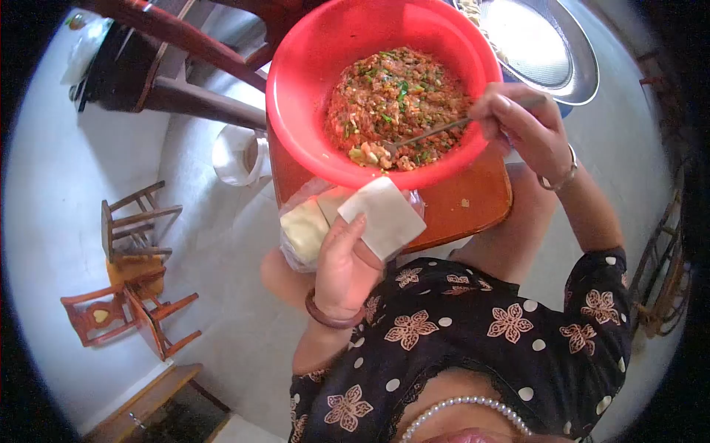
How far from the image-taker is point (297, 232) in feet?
1.041

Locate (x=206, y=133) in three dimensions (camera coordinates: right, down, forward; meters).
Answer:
(-0.785, -0.455, 0.977)

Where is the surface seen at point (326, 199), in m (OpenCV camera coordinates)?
(-0.035, -0.025, 0.306)

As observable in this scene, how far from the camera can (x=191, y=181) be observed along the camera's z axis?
1056 mm

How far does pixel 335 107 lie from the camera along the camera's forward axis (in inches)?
12.72

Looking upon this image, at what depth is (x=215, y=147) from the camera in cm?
71.8

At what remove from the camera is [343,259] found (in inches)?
8.89

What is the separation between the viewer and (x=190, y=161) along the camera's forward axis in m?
1.039

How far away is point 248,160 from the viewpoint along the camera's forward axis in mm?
892

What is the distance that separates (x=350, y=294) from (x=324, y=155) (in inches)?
7.39

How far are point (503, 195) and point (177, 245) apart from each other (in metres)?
1.716

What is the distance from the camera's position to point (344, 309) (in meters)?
0.244

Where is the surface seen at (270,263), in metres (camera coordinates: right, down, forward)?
(-0.166, 0.093, 0.436)

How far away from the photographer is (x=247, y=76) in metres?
0.350
